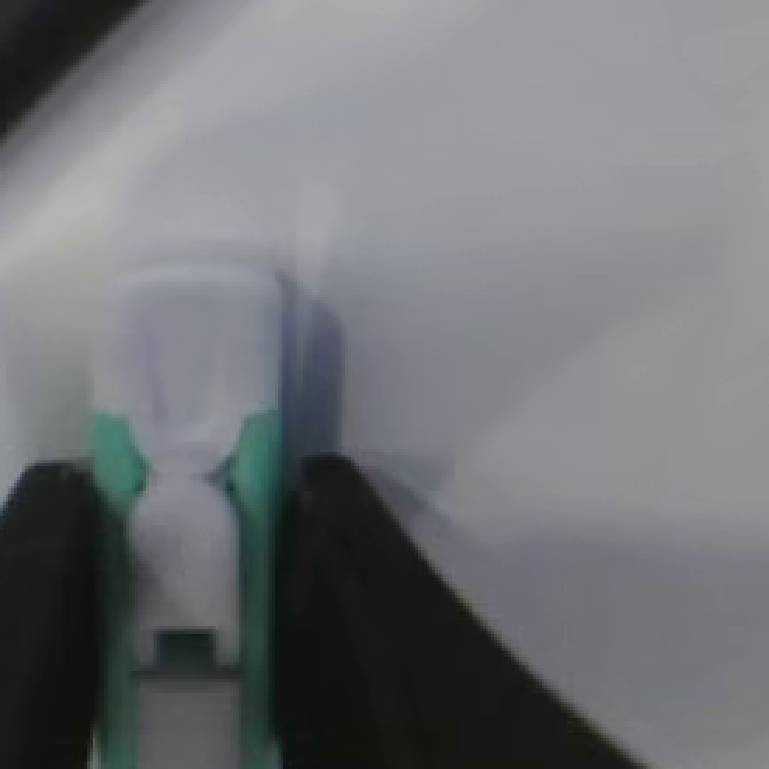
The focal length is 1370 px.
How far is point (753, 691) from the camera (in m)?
0.12
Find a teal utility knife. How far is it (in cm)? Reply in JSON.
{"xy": [189, 433], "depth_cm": 10.7}
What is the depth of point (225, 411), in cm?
10.8
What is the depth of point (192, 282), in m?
0.11
